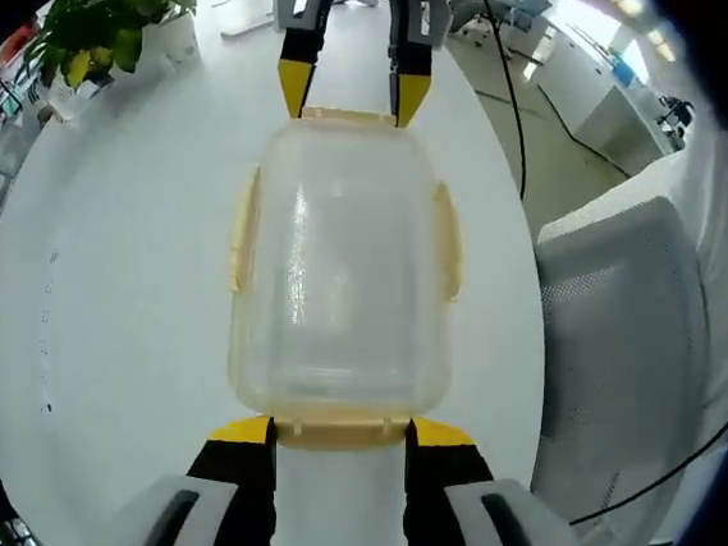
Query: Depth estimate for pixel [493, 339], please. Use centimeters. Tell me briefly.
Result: In this image, the depth of pixel [493, 339] is roughly 21.6 cm.
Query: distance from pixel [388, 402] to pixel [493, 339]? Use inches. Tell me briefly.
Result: A straight line from pixel [388, 402] to pixel [493, 339] would be 4.4 in long.
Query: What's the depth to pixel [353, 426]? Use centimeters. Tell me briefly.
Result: From where the picture was taken, pixel [353, 426] is about 10.5 cm away.
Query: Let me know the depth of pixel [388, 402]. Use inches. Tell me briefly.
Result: The camera is separated from pixel [388, 402] by 6.9 in.
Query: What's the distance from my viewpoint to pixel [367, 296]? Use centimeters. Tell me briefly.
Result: The depth of pixel [367, 296] is 18.9 cm.
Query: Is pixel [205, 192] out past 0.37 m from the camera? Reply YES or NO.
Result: NO.
